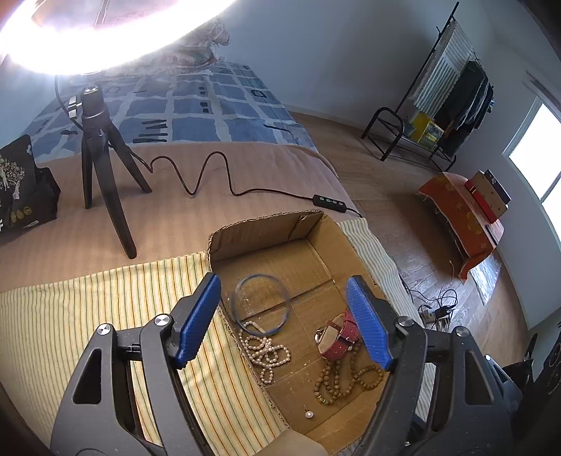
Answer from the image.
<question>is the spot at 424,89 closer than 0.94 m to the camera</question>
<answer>no</answer>
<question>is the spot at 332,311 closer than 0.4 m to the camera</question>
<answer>yes</answer>
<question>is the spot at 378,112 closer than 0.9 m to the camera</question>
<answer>no</answer>
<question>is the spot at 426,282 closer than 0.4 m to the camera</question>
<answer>no</answer>
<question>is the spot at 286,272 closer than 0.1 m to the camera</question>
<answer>no</answer>
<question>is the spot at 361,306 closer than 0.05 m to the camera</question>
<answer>no</answer>
